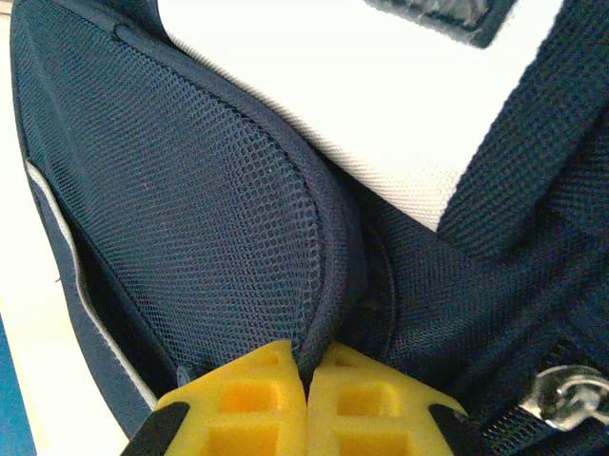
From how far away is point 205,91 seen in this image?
10.0 cm

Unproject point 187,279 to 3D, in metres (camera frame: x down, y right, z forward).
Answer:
(0.016, -0.036, 0.117)

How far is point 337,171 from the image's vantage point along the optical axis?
3.47 inches

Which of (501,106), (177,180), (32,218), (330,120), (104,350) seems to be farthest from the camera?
(32,218)

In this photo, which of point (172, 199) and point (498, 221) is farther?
point (172, 199)

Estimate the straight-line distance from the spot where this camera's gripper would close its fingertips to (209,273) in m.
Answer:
0.038

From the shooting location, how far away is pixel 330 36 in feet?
0.242

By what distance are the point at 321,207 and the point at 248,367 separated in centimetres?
3.6

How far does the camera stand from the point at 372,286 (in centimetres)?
9.2

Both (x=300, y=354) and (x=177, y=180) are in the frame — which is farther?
(x=177, y=180)

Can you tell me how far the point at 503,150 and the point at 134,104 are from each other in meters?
0.114

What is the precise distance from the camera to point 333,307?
76 millimetres

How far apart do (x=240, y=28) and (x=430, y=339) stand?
0.086 metres

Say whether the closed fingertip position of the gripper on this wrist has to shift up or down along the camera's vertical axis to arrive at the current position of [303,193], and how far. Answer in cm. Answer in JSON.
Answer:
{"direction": "up", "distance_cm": 4.1}

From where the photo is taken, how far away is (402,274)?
88 millimetres

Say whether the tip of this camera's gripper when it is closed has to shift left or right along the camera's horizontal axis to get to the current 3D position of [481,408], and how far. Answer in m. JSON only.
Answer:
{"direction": "right", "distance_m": 0.039}

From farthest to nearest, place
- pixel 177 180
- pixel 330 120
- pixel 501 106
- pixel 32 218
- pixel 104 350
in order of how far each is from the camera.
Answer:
pixel 32 218
pixel 104 350
pixel 177 180
pixel 330 120
pixel 501 106

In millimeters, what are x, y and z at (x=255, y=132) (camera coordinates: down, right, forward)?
(-23, -11, 89)

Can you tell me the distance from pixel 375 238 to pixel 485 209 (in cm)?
3.0

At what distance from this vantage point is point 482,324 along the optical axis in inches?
3.08

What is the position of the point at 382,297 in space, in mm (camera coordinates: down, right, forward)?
(17, 19, 92)

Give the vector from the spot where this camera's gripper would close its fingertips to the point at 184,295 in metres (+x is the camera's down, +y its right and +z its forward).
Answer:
(-0.012, -0.039, 0.026)

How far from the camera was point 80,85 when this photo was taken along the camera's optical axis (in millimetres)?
147

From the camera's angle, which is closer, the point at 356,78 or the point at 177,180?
the point at 356,78

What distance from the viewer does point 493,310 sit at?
0.076m

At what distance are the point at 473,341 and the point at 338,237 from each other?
0.037 meters

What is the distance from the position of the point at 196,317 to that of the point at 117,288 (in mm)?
59
